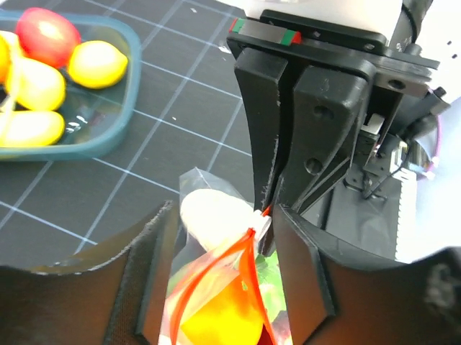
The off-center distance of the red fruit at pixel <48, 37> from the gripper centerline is 250 mm to the left.
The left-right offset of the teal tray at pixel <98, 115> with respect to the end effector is 210 mm to the left.
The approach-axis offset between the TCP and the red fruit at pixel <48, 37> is 318 mm.
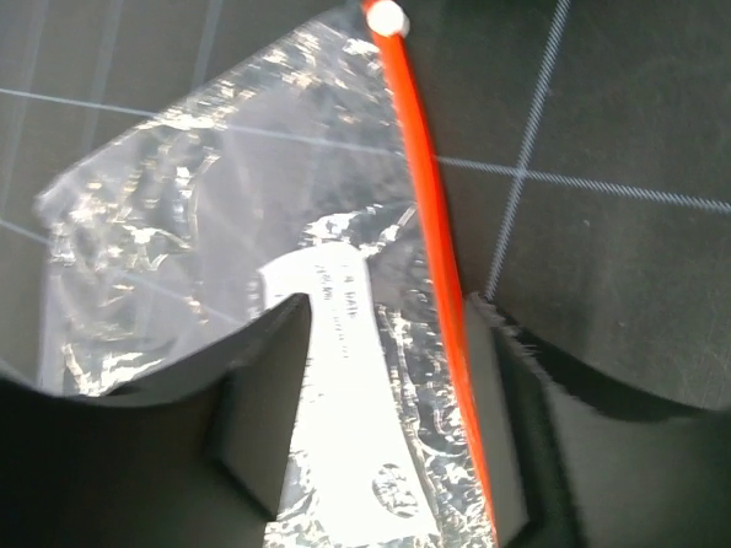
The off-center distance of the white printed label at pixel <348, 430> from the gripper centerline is 20 mm to the left.
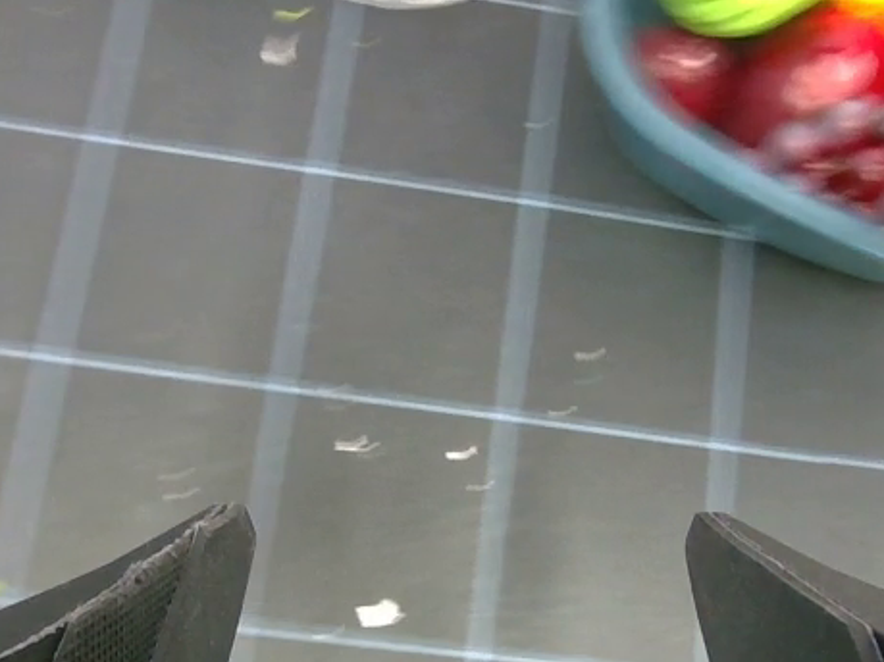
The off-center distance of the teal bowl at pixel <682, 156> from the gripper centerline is 83 mm to the right.
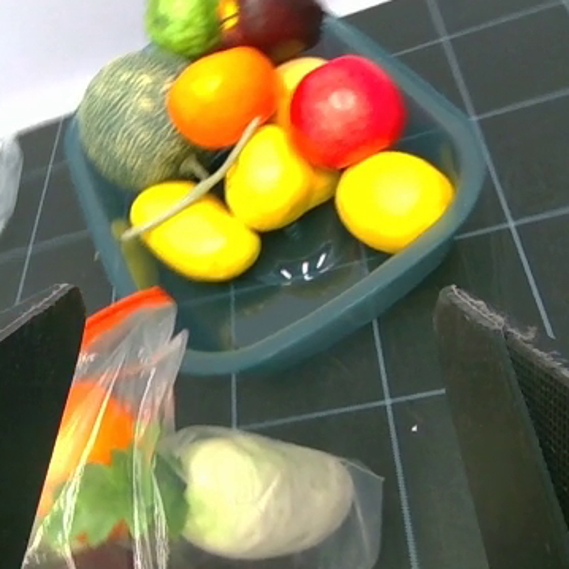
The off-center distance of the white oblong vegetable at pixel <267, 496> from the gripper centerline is 3 mm to the right.
